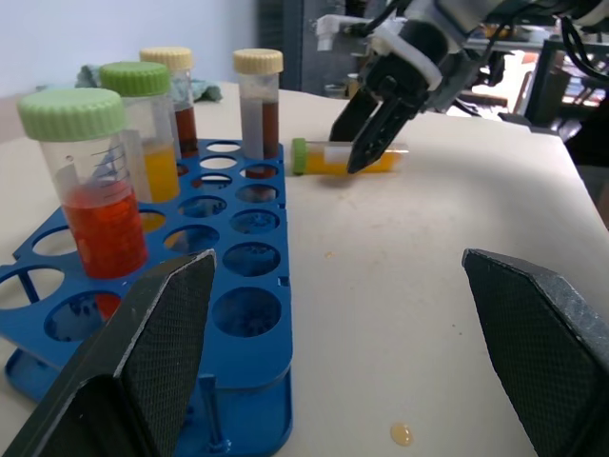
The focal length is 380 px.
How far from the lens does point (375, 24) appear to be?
31.3 centimetres

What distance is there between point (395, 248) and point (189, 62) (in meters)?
0.195

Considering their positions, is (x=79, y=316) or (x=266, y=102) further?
(x=266, y=102)

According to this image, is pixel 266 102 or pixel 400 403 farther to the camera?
pixel 266 102

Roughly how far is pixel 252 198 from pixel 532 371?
20.4 cm

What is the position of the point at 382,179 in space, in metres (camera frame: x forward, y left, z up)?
(0.367, -0.075, 0.050)

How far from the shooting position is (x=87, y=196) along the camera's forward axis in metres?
0.144

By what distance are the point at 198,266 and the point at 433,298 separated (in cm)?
17.2

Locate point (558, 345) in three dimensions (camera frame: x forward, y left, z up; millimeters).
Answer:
(63, -43, -19)

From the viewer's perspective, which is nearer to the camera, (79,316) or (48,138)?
(48,138)

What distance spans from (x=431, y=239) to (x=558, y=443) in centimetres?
22.5

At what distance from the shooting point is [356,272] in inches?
9.55

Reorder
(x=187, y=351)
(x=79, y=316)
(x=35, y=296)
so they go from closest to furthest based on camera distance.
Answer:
(x=187, y=351)
(x=79, y=316)
(x=35, y=296)

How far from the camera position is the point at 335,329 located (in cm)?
20.0

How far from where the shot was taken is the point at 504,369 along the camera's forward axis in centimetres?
8.0

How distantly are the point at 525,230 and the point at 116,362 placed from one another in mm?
318

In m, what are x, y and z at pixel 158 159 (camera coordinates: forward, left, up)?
(0.214, 0.084, 0.041)

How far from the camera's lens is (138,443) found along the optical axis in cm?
6.1

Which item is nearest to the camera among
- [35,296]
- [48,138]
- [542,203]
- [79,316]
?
[48,138]

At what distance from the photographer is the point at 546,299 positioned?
6.7 cm

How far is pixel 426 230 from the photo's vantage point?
0.953 ft

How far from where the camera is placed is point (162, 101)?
20.0cm

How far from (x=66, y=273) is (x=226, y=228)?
7.7 cm
